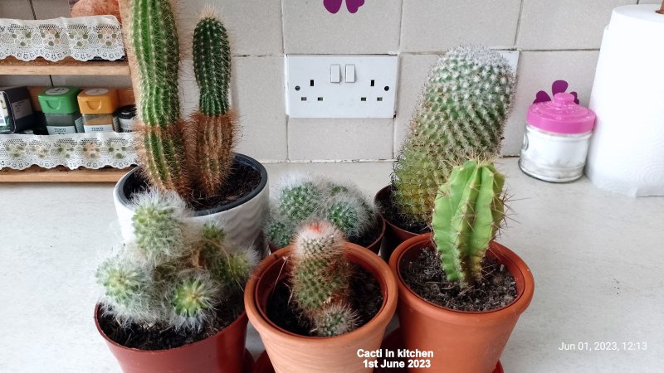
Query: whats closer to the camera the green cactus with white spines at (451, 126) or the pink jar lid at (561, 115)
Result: The green cactus with white spines.
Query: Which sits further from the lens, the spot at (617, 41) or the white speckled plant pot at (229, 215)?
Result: The spot at (617, 41).
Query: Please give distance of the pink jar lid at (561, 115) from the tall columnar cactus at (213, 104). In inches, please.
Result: 19.4 inches.
